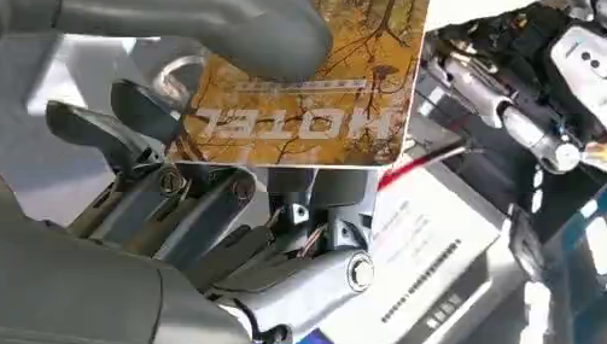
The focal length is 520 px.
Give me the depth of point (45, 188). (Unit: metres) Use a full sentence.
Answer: Looking through the camera, point (45, 188) is about 1.98 m away.
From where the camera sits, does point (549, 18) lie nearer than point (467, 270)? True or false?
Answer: true
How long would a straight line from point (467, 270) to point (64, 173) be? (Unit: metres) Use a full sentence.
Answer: Measured point to point, point (467, 270) and point (64, 173) are 6.11 m apart.
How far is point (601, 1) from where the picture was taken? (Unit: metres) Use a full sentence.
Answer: Point (601, 1) lies at roughly 1.93 m from the camera.
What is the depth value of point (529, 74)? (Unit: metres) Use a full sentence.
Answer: In camera coordinates, point (529, 74) has a depth of 1.89 m.
